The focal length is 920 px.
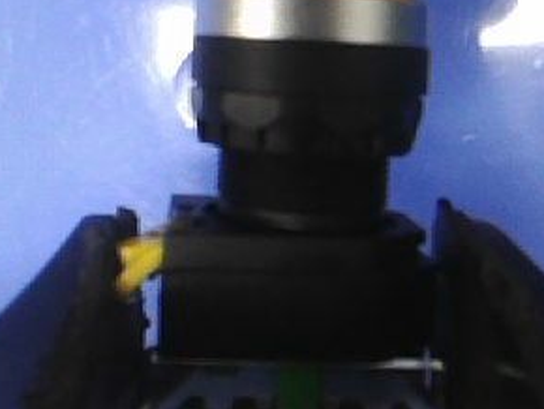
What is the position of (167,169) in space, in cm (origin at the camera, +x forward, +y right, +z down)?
(15.9, -1.8, -0.6)

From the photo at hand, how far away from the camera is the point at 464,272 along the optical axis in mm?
101

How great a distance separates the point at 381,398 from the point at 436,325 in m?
0.04

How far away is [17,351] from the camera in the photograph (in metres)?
0.08

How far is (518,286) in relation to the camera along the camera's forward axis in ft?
0.31

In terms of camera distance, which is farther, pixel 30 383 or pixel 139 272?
pixel 139 272

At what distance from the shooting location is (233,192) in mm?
105

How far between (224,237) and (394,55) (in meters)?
0.03

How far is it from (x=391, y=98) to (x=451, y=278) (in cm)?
2.2

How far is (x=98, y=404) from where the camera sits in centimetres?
8.5

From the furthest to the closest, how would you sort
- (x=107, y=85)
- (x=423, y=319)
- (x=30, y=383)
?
(x=107, y=85), (x=423, y=319), (x=30, y=383)

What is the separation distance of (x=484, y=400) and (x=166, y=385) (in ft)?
0.08

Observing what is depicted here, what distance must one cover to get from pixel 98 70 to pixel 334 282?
77mm

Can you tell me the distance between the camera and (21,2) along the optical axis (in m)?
0.16

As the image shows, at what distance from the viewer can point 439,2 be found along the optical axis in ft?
0.47

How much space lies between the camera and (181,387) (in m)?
0.08

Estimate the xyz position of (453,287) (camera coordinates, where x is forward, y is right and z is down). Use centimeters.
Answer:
(10.4, 2.0, 0.9)

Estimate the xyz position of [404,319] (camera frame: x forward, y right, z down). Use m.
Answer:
(0.092, 0.013, 0.011)

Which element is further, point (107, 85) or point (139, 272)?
point (107, 85)

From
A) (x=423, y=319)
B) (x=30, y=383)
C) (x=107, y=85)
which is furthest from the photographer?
(x=107, y=85)

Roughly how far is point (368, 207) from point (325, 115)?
1.3 cm

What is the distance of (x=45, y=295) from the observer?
0.09 meters
